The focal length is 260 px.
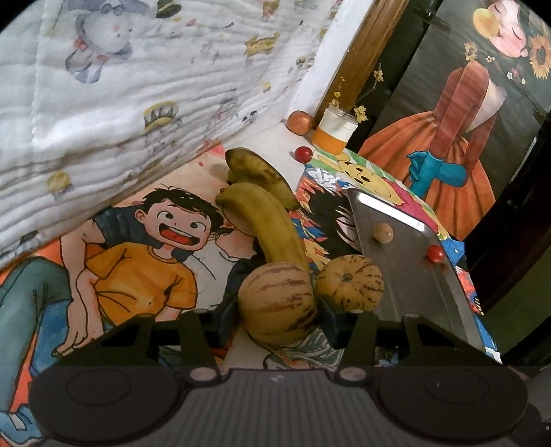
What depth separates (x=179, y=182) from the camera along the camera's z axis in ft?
0.80

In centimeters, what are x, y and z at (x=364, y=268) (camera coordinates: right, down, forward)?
(6.6, 2.3, 18.5)

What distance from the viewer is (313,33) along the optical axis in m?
0.32

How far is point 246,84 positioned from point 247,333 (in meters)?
0.25

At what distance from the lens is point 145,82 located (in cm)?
11.2

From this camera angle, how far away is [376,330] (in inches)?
3.30

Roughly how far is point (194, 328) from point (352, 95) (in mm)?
669

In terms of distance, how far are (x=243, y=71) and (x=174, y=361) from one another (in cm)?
25.2

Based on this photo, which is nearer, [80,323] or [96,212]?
[80,323]

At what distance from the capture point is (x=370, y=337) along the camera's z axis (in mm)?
78

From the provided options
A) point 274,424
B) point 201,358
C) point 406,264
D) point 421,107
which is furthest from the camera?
point 421,107

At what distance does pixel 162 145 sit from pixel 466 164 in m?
1.00

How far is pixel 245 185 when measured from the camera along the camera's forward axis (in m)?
0.23

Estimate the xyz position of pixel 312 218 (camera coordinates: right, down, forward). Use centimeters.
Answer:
(4.3, -2.4, 31.1)

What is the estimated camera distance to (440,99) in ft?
2.13

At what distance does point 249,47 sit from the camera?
0.19 meters

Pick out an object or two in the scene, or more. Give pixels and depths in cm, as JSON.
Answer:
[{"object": "red cherry-like fruit", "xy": [435, 254], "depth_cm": 35.5}, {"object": "metal tray", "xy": [409, 275], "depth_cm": 30.8}, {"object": "quilted blanket", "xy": [120, 86], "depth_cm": 9.8}, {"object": "cartoon-printed mat", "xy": [137, 285], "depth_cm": 14.7}, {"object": "small tan ball-like fruit", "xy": [383, 233], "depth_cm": 32.7}]

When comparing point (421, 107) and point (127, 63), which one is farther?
point (421, 107)
